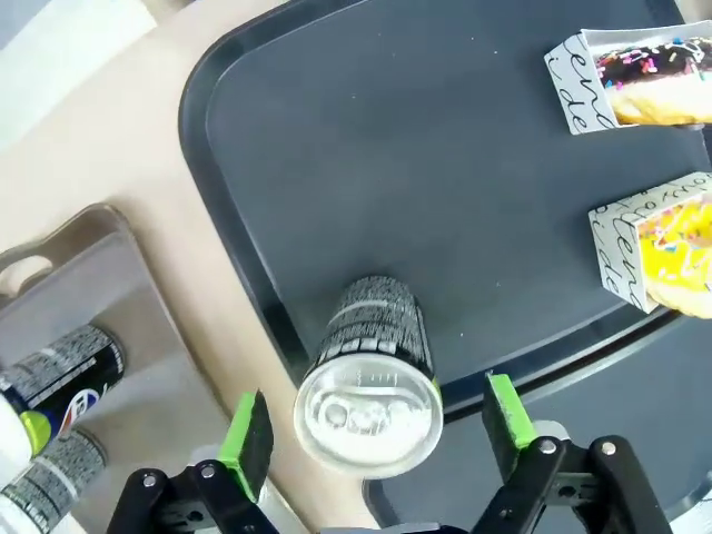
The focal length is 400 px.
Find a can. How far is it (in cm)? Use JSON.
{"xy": [367, 384], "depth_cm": 12.8}
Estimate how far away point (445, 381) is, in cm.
25.1
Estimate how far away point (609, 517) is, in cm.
7.1
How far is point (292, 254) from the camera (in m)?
0.237
